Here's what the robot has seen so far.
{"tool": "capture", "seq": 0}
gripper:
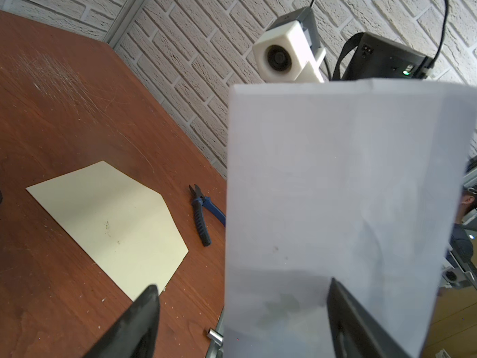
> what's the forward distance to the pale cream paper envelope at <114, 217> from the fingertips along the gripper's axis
~23.1 centimeters
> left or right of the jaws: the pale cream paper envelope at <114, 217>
left
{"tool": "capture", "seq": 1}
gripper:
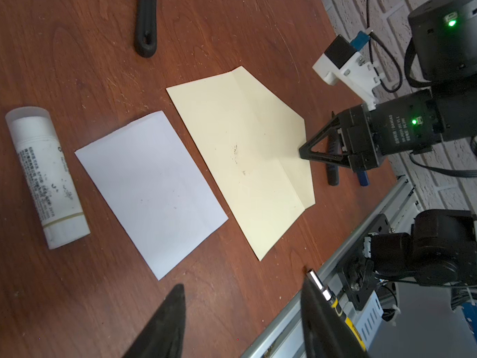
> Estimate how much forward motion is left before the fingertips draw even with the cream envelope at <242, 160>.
~21.1 centimeters
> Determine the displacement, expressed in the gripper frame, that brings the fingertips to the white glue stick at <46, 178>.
left: 13.9 centimeters; up: 0.4 centimeters; forward: 8.2 centimeters
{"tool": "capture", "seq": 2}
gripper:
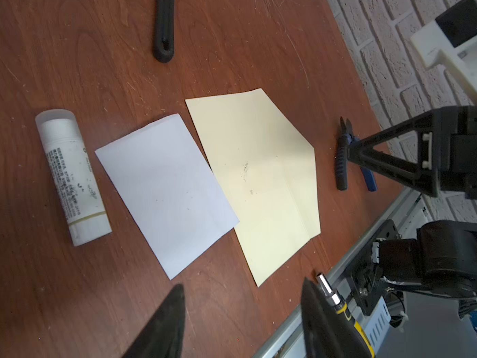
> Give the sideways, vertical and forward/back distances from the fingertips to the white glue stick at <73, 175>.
left: 12.6 centimeters; up: 0.2 centimeters; forward: 8.9 centimeters
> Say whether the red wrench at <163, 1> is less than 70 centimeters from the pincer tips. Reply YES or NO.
YES
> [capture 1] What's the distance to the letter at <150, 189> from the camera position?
~22.2 centimeters
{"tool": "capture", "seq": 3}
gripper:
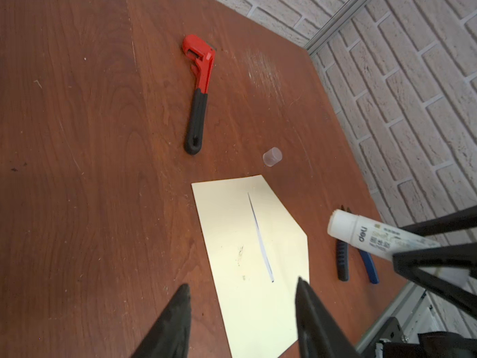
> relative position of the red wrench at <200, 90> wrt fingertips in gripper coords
left: 6.7 centimeters; up: 1.7 centimeters; forward: 31.6 centimeters
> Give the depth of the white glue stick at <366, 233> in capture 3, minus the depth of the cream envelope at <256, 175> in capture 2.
-12.2 centimeters
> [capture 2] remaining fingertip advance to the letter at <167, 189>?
~13.4 centimeters
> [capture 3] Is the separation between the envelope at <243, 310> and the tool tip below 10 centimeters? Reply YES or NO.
NO
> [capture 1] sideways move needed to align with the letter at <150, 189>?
left: 8.8 centimeters
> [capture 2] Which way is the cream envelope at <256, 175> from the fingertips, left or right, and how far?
right: 1.9 centimeters
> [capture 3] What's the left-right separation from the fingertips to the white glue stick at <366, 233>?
right: 10.0 centimeters
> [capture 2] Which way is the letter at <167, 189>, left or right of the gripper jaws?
left
